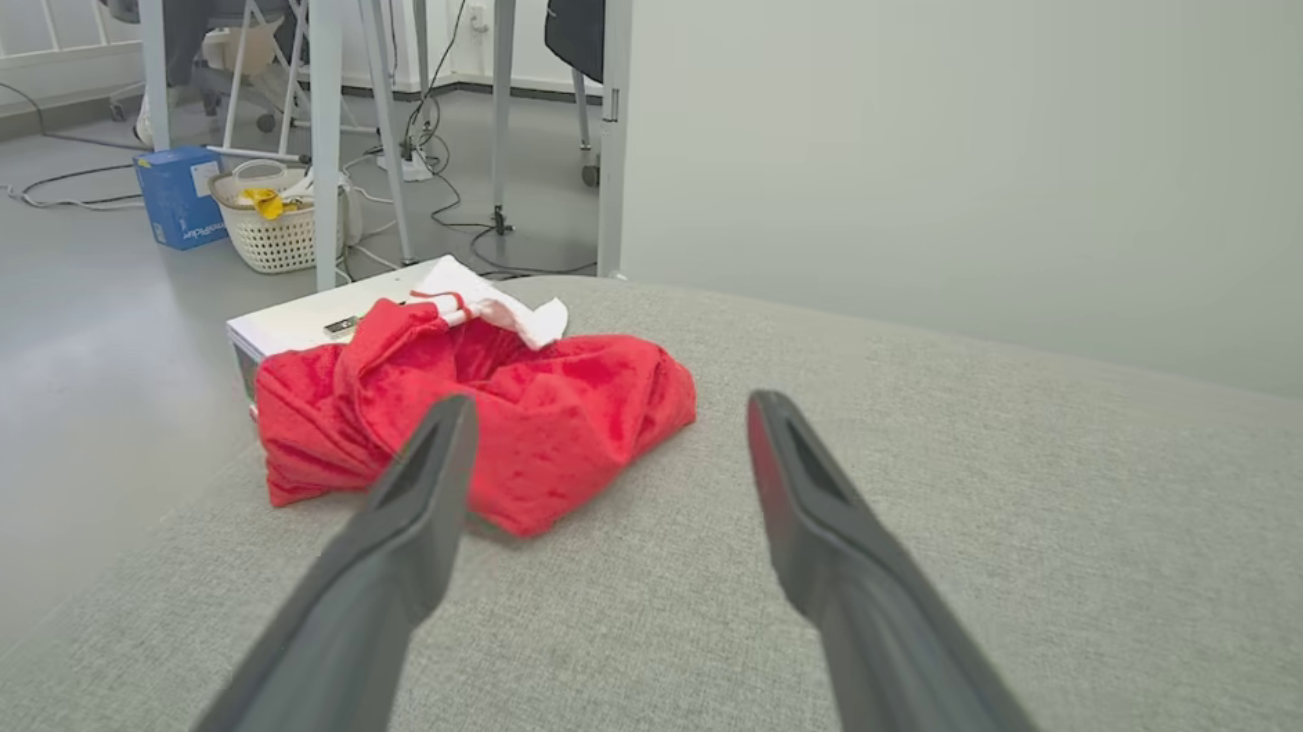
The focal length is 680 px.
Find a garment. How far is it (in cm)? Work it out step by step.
Position in the image: (361, 406)
Edge pixels: (255, 391), (657, 443)
Span in the image = √((657 - 255)² + (443 - 391)²) = 405 px
Actual span ≈ 17.0 cm
Depth = focal length × actual span / span in the image = 680 × 17.0 / 405 = 28.5 cm
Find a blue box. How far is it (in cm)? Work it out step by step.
Position in the image: (177, 170)
Edge pixels: (174, 148), (194, 247)
Span in the image = √((194 - 174)² + (247 - 148)²) = 101 px
Actual span ≈ 19.6 cm
Depth = focal length × actual span / span in the image = 680 × 19.6 / 101 = 132.0 cm
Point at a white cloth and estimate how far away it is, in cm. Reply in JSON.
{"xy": [466, 305], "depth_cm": 31.1}
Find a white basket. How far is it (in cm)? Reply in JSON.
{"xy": [275, 242], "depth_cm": 123.9}
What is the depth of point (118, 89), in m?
2.39
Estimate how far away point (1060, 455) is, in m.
0.31
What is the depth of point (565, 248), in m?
1.49
